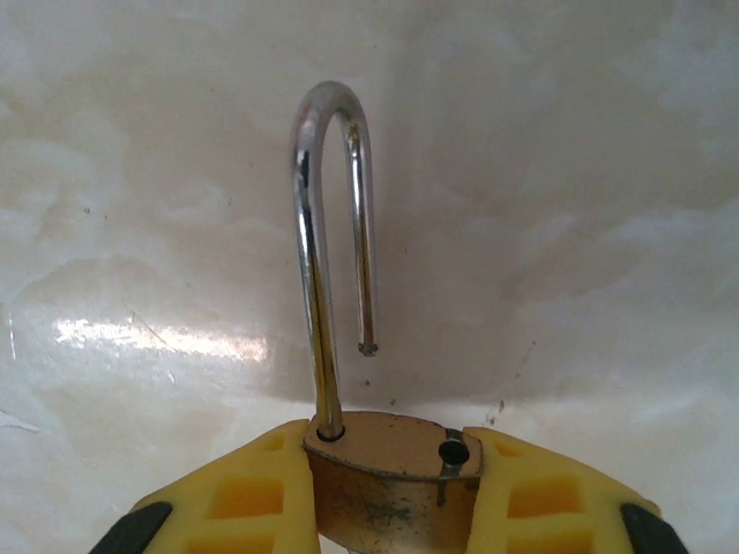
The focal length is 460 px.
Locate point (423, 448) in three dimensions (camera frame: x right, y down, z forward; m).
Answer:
(0.009, 0.029, 0.080)

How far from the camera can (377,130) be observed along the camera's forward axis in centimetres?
8.4

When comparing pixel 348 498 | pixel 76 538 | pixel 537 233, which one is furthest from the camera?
pixel 76 538

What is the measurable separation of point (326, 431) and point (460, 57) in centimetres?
7.0

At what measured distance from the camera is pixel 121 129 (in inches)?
3.28

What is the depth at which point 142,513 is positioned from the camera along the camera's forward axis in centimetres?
6.1

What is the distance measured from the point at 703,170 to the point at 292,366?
9.3 centimetres

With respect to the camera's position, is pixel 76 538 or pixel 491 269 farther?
pixel 76 538

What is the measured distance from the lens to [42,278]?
9.4cm

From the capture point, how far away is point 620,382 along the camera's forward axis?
0.343ft

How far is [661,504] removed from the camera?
0.387 ft

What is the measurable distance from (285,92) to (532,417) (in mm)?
89

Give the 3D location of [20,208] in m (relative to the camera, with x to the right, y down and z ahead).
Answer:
(-0.069, -0.015, 0.089)

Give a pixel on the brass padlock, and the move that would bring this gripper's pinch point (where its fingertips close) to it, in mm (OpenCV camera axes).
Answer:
(387, 473), offset (2, -6, -23)

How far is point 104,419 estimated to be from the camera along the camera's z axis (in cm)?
10.7

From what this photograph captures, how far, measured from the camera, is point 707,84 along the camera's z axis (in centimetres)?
8.2

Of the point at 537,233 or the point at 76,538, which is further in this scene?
the point at 76,538

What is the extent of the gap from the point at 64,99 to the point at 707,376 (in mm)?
146
